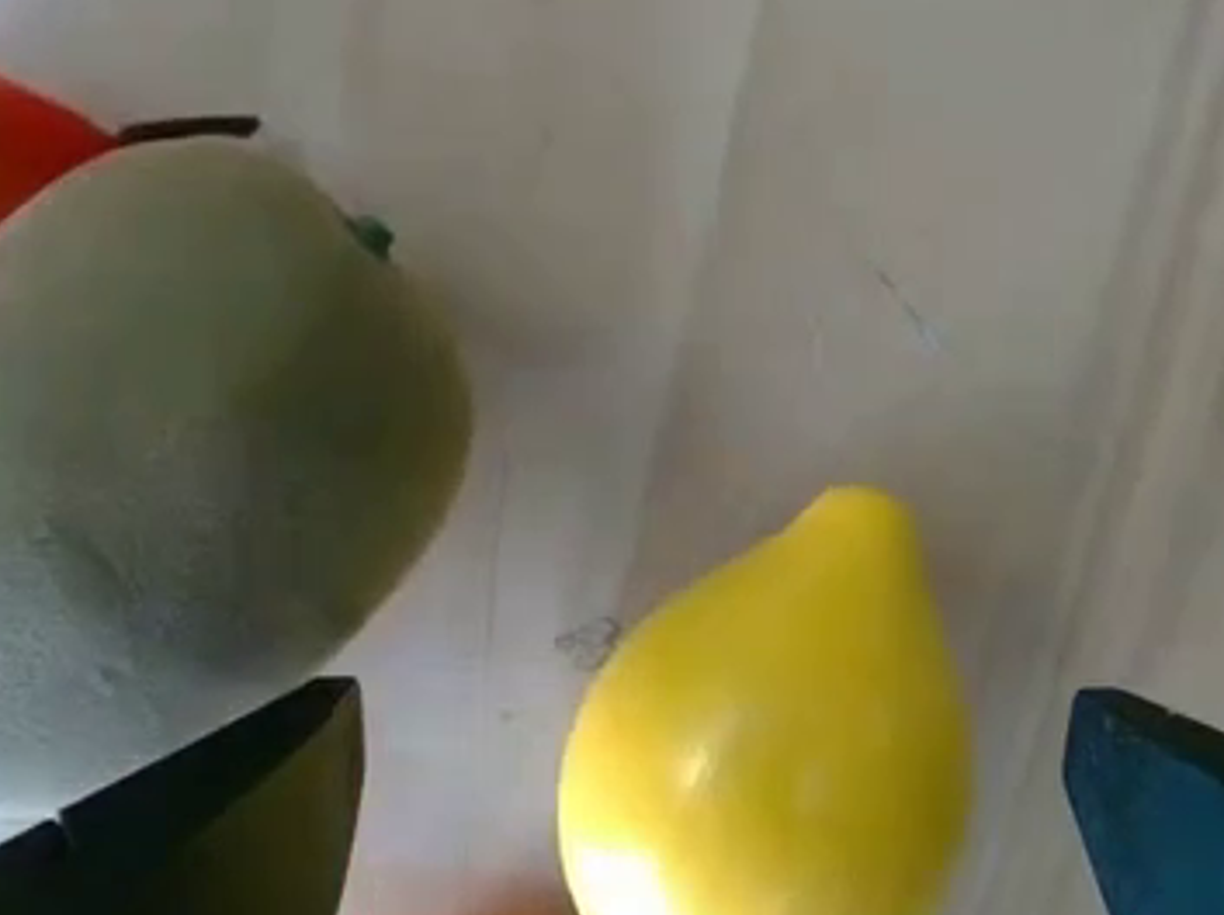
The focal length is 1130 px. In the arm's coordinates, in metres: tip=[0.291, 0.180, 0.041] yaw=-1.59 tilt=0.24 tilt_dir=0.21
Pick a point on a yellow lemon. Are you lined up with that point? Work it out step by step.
Yellow lemon: at (768, 771)
Where the gripper would land: (720, 754)
Offset right in the picture: about 0.005 m
Offset up in the picture: about -0.002 m
Picture right, in the arm's axes = (cos(yaw), sin(yaw)) = (cos(-1.59), sin(-1.59)) = (-0.019, -1.000)
Picture up, in the arm's axes = (-sin(yaw), cos(yaw)) = (1.000, -0.019)
Move = offset right * picture right + offset up * picture up = 0.005 * (-0.019, -1.000) + (-0.002) * (1.000, -0.019) = (-0.002, -0.005) m
Target = tip + move = (0.291, 0.180) + (-0.002, -0.005) = (0.289, 0.175) m
Distance to move = sqrt((-0.002)^2 + (-0.005)^2) = 0.005 m
Lined up (within 0.02 m)? 0.005 < 0.02, so yes
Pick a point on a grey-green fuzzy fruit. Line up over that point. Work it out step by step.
Grey-green fuzzy fruit: at (126, 521)
Where the gripper would land: (720, 754)
Offset right in the picture: about -0.050 m
Offset up in the picture: about 0.024 m
Picture right, in the arm's axes = (cos(yaw), sin(yaw)) = (cos(-1.59), sin(-1.59)) = (-0.019, -1.000)
Picture up, in the arm's axes = (-sin(yaw), cos(yaw)) = (1.000, -0.019)
Move = offset right * picture right + offset up * picture up = -0.050 * (-0.019, -1.000) + 0.024 * (1.000, -0.019) = (0.025, 0.050) m
Target = tip + move = (0.291, 0.180) + (0.025, 0.050) = (0.316, 0.230) m
Distance to move = sqrt(0.025^2 + 0.050^2) = 0.056 m
Already lined up (within 0.02 m)? 0.056 >= 0.02, so no
